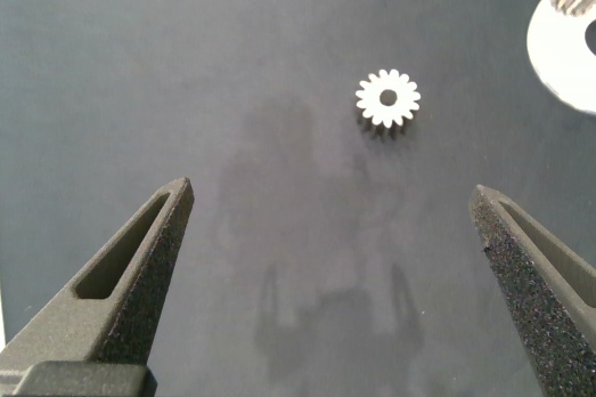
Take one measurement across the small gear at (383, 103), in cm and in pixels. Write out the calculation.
Physical size ≈ 4.7 cm
Endpoints: (357, 103), (416, 103)
Size in pixels = 416 − 357 = 59 px
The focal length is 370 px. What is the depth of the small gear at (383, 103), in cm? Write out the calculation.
Depth = focal length × physical size ÷ size in pixels = 370 × 4.7 ÷ 59 = 29.5 cm
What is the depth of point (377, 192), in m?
0.317
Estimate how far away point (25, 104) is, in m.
0.359
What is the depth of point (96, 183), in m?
0.337
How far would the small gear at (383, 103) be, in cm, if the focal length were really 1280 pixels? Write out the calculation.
Depth = focal length × physical size ÷ size in pixels = 1280 × 4.7 ÷ 59 = 102.0 cm
